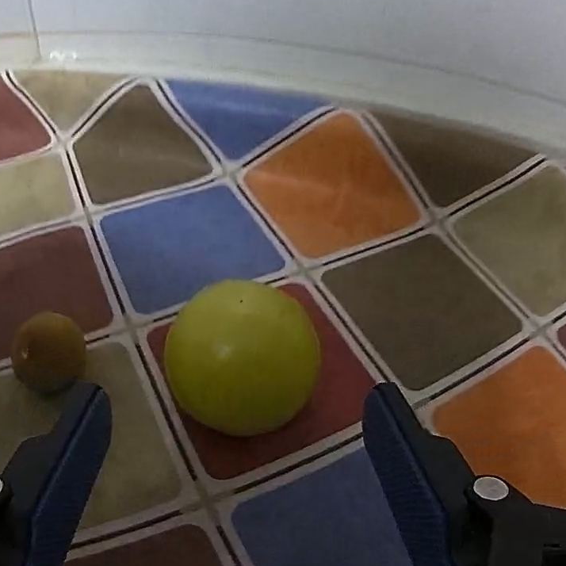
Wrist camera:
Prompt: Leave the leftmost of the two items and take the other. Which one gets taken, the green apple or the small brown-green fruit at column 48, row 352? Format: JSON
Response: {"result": "the green apple"}

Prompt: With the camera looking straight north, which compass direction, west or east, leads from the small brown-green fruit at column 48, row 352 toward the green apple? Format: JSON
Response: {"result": "east"}

